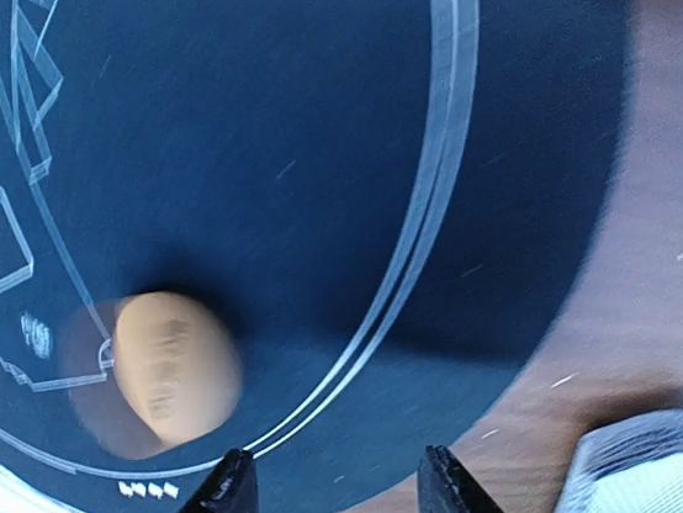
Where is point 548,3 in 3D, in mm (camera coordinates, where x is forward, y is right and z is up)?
(81, 51, 61)

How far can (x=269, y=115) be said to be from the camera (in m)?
0.099

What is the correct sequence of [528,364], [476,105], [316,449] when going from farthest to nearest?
1. [316,449]
2. [528,364]
3. [476,105]

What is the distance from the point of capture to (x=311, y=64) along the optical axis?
94mm

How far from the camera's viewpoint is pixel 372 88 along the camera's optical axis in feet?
0.310

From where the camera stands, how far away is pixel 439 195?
4.03 inches

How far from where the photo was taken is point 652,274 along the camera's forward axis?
0.105 m

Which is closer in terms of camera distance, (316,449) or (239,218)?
(239,218)

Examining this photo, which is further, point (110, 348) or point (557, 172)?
point (110, 348)

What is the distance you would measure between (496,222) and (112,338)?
0.430ft

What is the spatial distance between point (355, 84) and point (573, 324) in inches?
3.67

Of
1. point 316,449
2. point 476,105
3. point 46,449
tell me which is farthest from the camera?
point 46,449

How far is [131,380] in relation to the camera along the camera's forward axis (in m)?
0.106

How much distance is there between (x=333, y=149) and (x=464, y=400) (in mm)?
86

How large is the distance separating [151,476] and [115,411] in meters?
0.041

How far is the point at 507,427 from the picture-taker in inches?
5.11

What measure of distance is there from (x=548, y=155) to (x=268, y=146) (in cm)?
7.1

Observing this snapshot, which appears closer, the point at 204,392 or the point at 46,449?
the point at 204,392

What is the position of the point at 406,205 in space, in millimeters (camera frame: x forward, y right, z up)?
(104, 16, 13)

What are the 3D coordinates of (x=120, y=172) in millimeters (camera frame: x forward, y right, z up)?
(109, -65, 24)

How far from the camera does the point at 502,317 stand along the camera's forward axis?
0.113 m

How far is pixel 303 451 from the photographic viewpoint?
0.141 metres

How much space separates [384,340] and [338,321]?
1.5 centimetres
